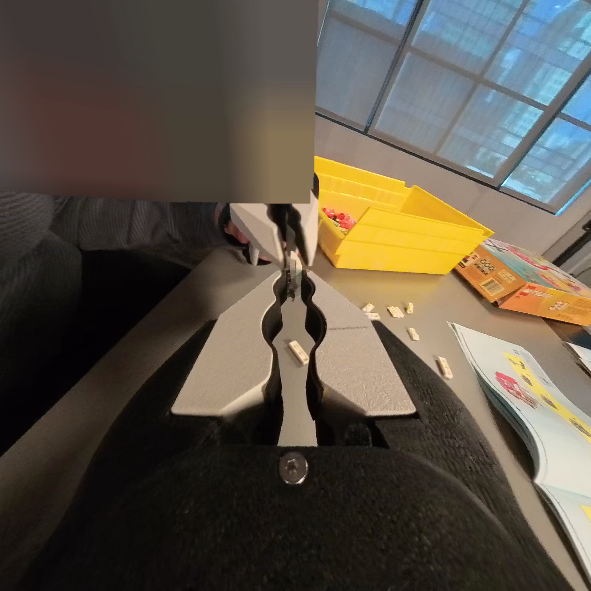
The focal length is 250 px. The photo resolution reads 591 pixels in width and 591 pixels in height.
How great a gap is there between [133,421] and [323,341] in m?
0.06

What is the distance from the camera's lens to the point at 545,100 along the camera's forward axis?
2.24 m

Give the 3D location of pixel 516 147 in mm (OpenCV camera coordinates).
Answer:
(2203, -1468, 2466)

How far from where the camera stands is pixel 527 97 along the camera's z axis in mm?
2252

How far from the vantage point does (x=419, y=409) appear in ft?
0.21

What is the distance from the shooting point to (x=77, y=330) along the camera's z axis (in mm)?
257

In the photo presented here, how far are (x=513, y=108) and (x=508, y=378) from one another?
3254 mm

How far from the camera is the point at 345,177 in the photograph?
0.48 m

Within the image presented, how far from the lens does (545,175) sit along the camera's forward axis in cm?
255.1

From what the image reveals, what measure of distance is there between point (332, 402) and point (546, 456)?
0.26 meters

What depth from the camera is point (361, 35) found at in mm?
2187

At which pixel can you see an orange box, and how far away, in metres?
(527, 281), 0.406 metres

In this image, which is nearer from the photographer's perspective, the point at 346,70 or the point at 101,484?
the point at 101,484

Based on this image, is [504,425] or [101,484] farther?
[504,425]

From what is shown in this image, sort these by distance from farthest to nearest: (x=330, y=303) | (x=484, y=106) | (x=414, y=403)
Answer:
(x=484, y=106) > (x=330, y=303) > (x=414, y=403)

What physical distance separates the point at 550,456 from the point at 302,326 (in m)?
0.23

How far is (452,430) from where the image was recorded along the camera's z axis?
0.198ft

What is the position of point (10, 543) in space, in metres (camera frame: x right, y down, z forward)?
(-0.120, 0.104, 0.105)
